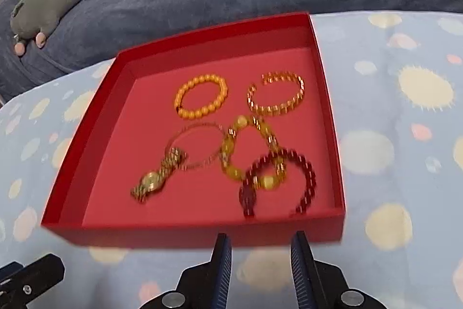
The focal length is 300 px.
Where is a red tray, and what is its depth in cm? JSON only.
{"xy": [127, 126], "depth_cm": 31.8}
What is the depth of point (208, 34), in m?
0.32
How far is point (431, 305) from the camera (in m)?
0.16
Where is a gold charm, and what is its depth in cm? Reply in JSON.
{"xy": [151, 183], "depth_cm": 25.2}
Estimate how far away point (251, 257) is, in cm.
20.5
